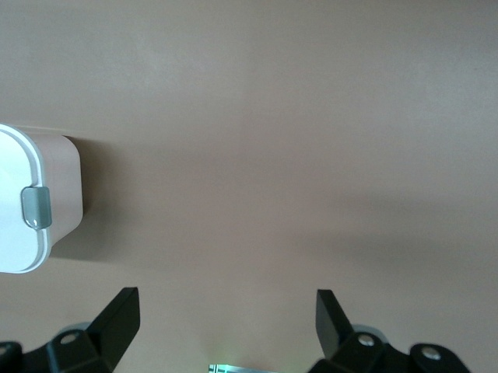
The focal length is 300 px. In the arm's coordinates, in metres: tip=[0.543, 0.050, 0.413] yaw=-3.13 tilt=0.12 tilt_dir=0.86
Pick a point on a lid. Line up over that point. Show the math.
Lid: at (25, 194)
Where the gripper would land: (260, 174)
Error right in the image ≈ -0.330 m
Error up in the image ≈ 0.000 m
Image right, in the arm's axes = (cos(yaw), sin(yaw)) = (cos(-3.13), sin(-3.13)) = (-1.000, -0.012)
Image up, in the arm's axes = (-sin(yaw), cos(yaw)) = (0.012, -1.000)
Move = error right × image right + error up × image up = -0.330 × (-1.000, -0.012) + 0.000 × (0.012, -1.000) = (0.330, 0.004) m
Goal = tip + move = (0.543, 0.050) + (0.330, 0.004) = (0.873, 0.054) m
Length of the move = √(0.330² + 0.004²) = 0.330 m
Lined up to begin with (within 0.02 m)? 0.330 ≥ 0.02, so no
